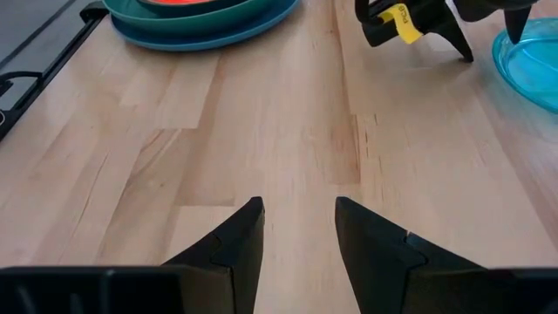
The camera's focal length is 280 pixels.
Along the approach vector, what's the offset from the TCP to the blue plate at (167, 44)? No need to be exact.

10 inches

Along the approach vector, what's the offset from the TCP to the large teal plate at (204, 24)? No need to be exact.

10 inches

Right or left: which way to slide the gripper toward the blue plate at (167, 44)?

Left

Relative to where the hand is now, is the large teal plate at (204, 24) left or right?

Left

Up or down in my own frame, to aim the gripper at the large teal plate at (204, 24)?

Up

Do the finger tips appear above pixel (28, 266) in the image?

Yes

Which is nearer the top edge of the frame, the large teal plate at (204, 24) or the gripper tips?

The large teal plate at (204, 24)

